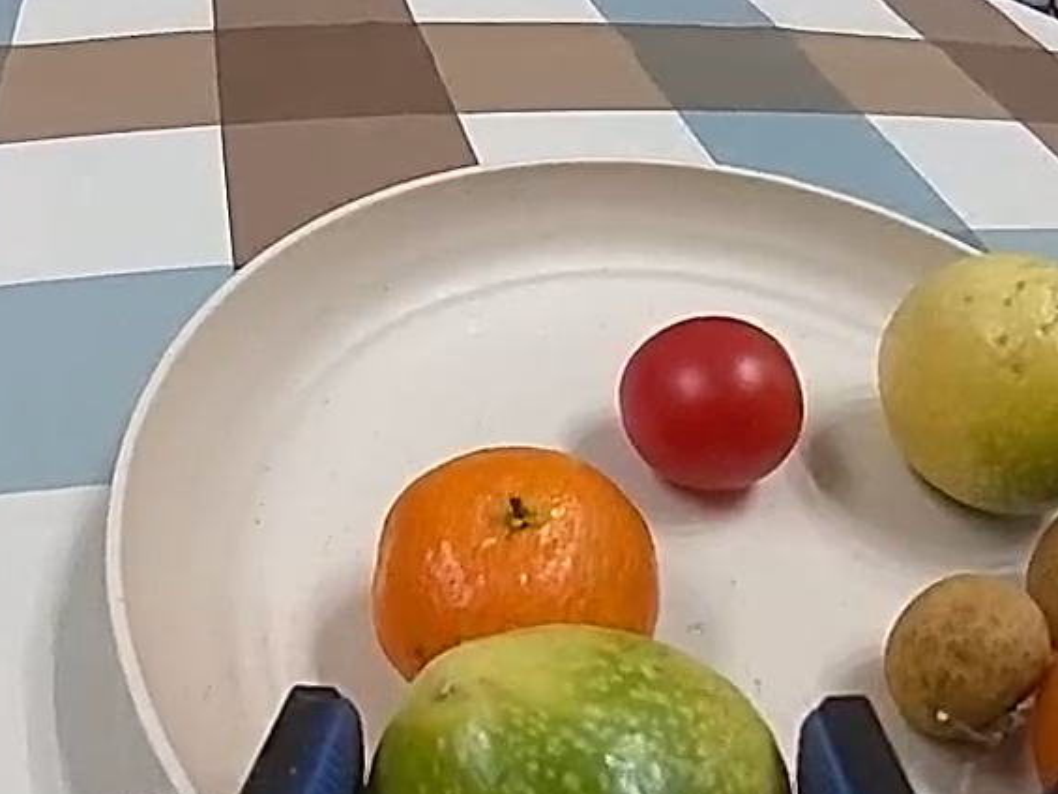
Q: Is the width of the tomato at (708, 392) under 0.6 inches? (yes/no)
A: No
Q: To reach the tomato at (708, 392), which way would the white plate at (480, 308) need to slide across the image, right or left?
A: Right
